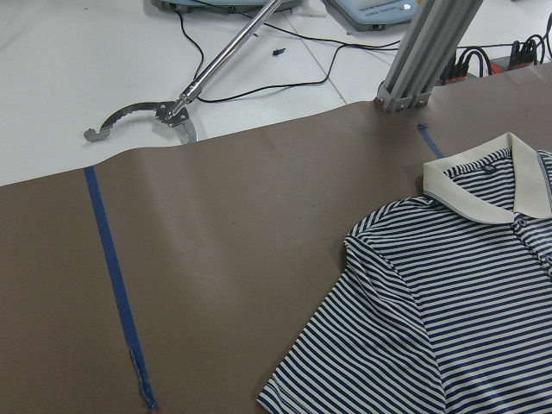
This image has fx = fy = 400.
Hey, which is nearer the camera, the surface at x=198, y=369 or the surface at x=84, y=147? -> the surface at x=198, y=369
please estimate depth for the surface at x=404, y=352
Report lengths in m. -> approximately 0.360 m
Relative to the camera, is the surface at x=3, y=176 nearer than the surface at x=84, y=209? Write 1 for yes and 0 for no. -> 0
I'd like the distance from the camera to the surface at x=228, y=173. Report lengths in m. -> approximately 0.444 m
